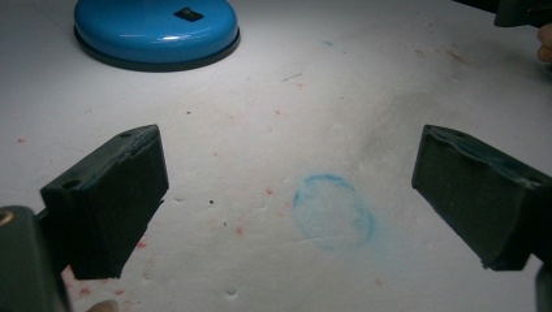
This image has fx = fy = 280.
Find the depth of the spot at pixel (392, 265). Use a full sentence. As far as I can tell, the spot at pixel (392, 265) is 141 millimeters from the camera.
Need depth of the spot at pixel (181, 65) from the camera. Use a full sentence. The estimated depth of the spot at pixel (181, 65) from the camera is 237 millimeters.
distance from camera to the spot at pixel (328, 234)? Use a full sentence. Looking through the camera, the spot at pixel (328, 234) is about 148 millimeters away.
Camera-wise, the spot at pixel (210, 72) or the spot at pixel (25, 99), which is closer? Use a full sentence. Out of the spot at pixel (210, 72) and the spot at pixel (25, 99), closest to the camera is the spot at pixel (25, 99).
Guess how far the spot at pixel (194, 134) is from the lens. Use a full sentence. Along the camera's viewing axis, the spot at pixel (194, 134) is 185 millimeters out.
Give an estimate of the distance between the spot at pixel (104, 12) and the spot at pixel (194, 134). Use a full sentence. A string stretched from the spot at pixel (104, 12) to the spot at pixel (194, 134) would measure 144 millimeters.
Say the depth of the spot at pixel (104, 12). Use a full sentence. The spot at pixel (104, 12) is at a depth of 231 millimeters.
